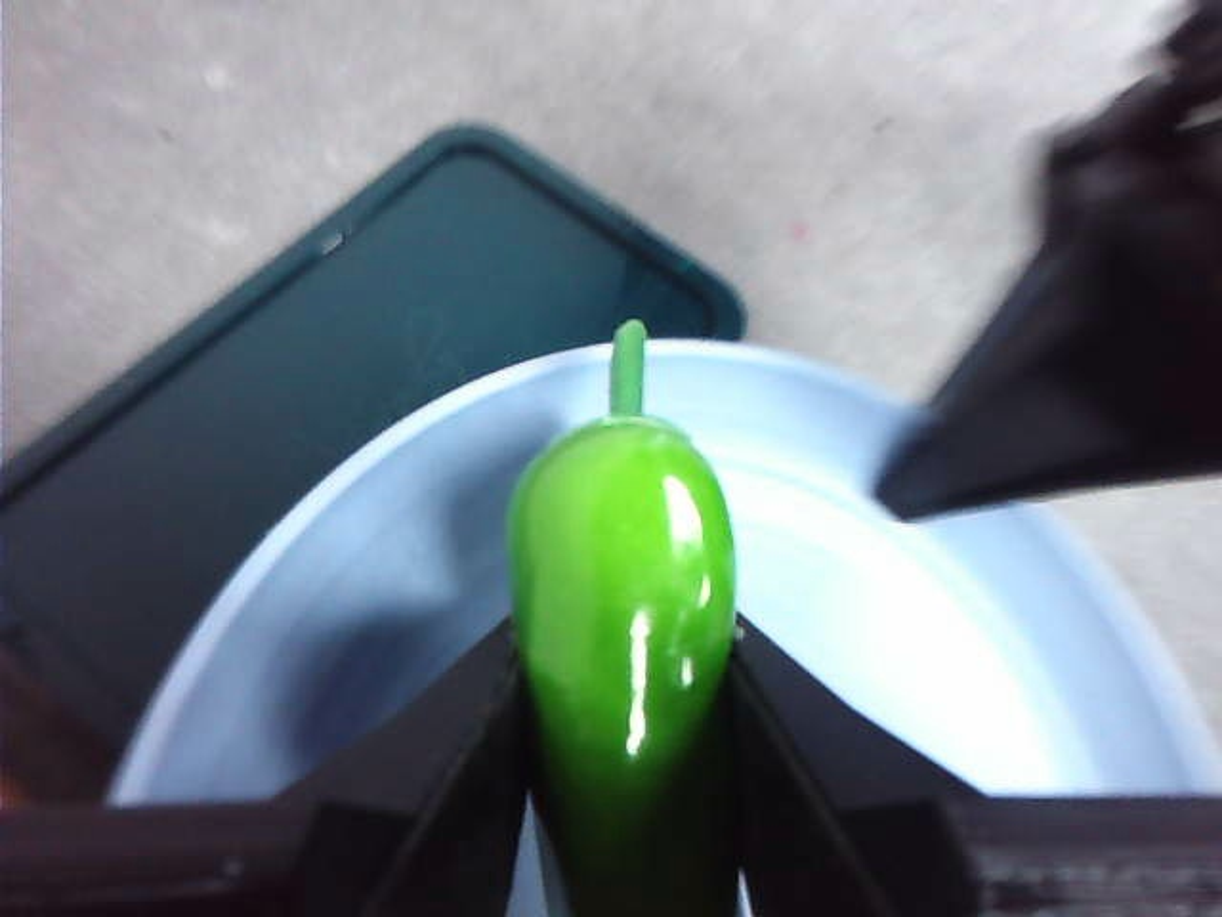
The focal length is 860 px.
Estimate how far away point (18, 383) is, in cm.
31.2
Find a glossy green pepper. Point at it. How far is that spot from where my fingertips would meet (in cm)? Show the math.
Where the fingertips would meet: pixel (624, 634), depth ≈ 13.3 cm
Glossy green pepper: pixel (621, 543), depth ≈ 11.1 cm
Forward = object depth - fingertip depth = 11.1 - 13.3 = -2.2 cm
Right of the fingertips ≈ 0.0 cm
Down from the fingertips ≈ -1.6 cm
Straight-line distance = √(forward² + right² + down²) = √((-2.2)² + 0.0² + (-1.6)²) = 2.7 cm
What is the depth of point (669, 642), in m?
0.112
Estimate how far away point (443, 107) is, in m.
0.400
